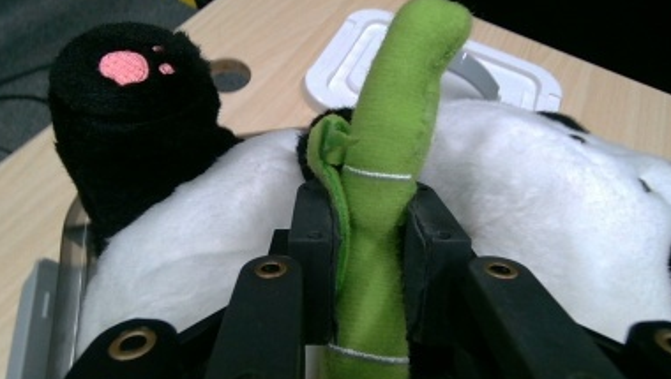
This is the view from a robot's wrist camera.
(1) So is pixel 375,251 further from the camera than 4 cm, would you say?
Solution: yes
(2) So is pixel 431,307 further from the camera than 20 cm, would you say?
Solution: no
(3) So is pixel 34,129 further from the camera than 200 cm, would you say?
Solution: no
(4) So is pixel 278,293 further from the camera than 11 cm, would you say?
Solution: no
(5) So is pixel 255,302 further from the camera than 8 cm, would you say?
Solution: no
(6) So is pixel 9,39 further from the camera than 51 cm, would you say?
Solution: yes
